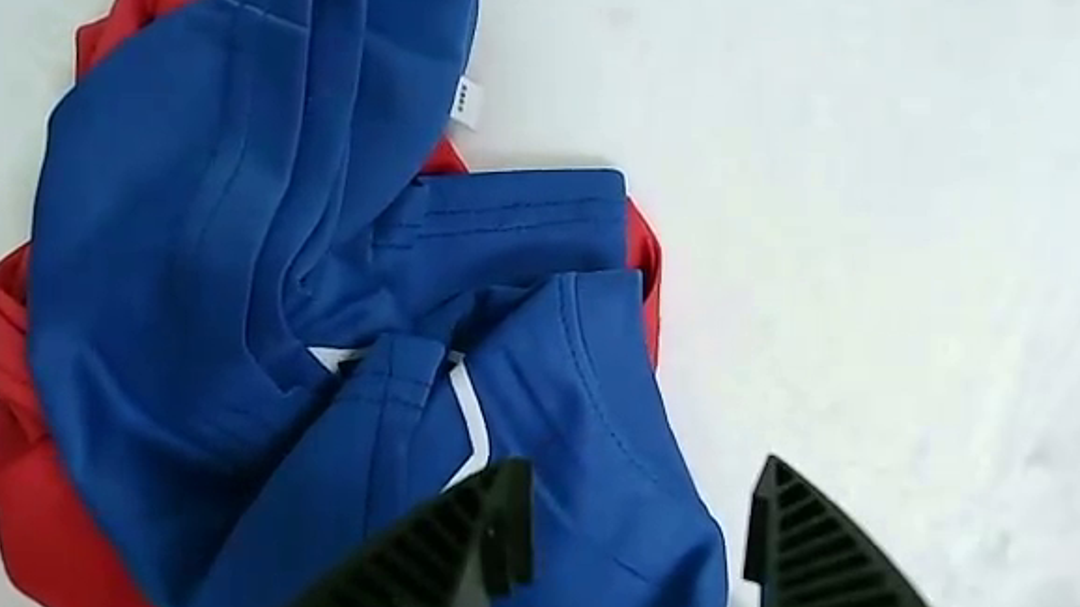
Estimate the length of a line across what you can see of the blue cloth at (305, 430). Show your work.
True span ≈ 14.0 cm
Opposite edges: (81, 495), (643, 333)
Span in pixels = sqrt((643 - 81)^2 + (495 - 333)^2) = 585 px
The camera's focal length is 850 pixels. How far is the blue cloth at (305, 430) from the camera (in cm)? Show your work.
Depth = focal length * true span / span in pixels = 850 * 14.0 / 585 = 20.3 cm
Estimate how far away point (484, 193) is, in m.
0.240
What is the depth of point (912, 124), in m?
0.236
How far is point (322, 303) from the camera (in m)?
0.202
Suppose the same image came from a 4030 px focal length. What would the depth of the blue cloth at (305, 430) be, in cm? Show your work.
Depth = focal length * true span / span in pixels = 4030 * 14.0 / 585 = 96.4 cm
